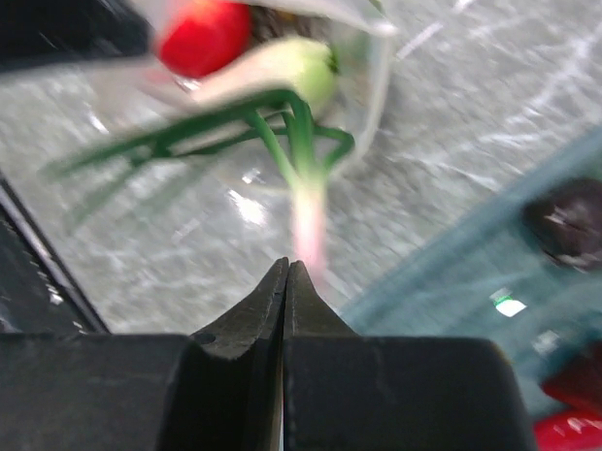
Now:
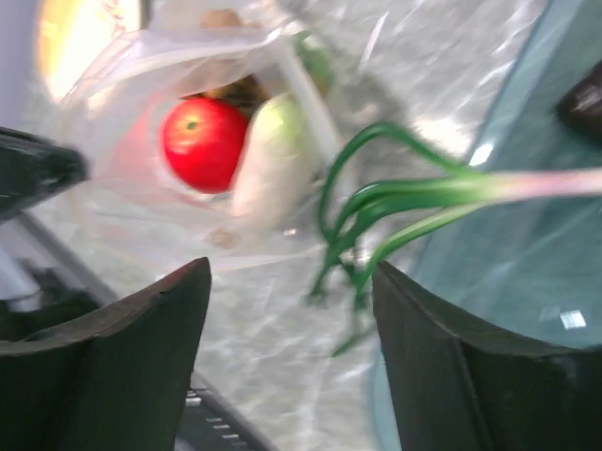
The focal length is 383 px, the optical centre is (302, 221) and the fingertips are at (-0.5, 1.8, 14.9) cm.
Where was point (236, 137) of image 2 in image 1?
[237, 43]
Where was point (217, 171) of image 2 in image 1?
[196, 57]
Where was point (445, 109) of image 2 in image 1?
[444, 144]
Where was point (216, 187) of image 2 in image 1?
[183, 70]
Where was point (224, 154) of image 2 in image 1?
[214, 47]
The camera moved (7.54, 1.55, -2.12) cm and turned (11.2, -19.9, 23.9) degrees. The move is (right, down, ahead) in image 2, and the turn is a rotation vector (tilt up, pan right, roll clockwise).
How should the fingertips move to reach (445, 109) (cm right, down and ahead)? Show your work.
In image 1: (444, 144)
Lens distortion: small
With the camera's turn undone = (444, 144) rotated by (-11.2, 19.9, -23.9) degrees = (573, 122)
Disparity in x = 573 - 445 = 128 px
Pixels from centre = 573 - 302 = 271 px
Depth = (focal length * move right - pixels from centre * move ahead) / disparity = (383 * 7.54 - 271 * (-2.12)) / 128 = (2887.82 - (-574.52)) / 128 = 3462.34 / 128 = 27.0 cm
Right of the camera = (x - centre x) * depth / focal length = (445 - 302) * 27.0 / 383 = 10.1 cm
Down from the camera = (y - centre y) * depth / focal length = (109 - 221) * 27.0 / 383 = -7.9 cm
From the fingertips = (right, down, depth) - fingertips = (10.1, -7.9, 27.0) - (-0.5, 1.8, 14.9) = (10.6, -9.7, 12.1) cm
Between the fingers? no
